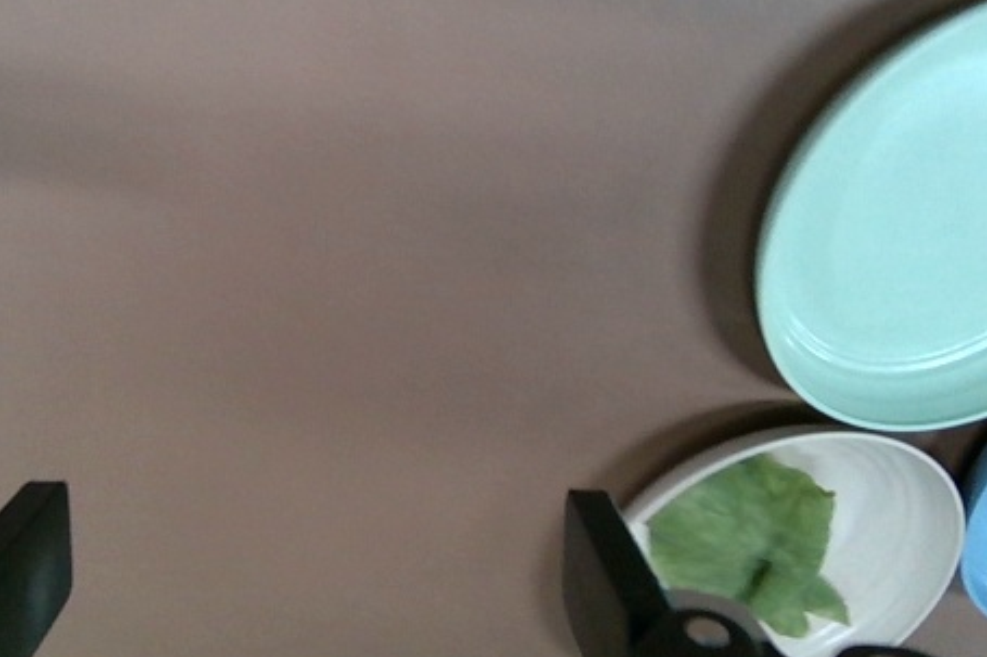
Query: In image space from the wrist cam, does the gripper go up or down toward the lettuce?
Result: down
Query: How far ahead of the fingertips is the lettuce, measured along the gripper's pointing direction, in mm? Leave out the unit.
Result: 225
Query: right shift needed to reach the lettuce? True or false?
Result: true
